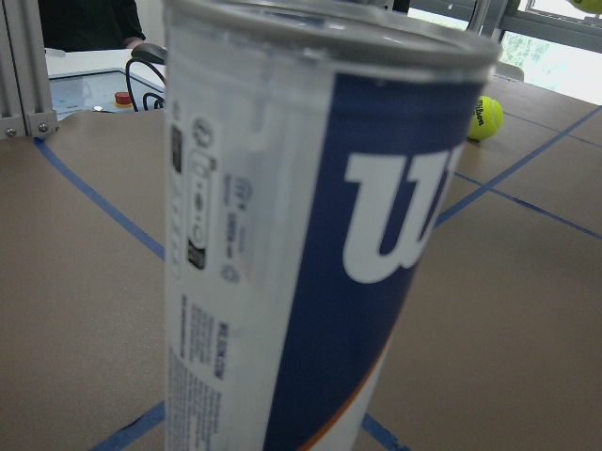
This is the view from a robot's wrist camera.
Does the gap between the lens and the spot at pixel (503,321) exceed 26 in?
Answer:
no
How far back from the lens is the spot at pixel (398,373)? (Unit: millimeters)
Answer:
roughly 288 mm
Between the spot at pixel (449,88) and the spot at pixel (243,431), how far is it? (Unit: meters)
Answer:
roughly 0.118 m
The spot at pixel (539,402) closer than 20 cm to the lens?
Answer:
no
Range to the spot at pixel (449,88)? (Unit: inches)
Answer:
roughly 3.8 in
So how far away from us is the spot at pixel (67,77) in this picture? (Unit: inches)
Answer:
roughly 34.8 in
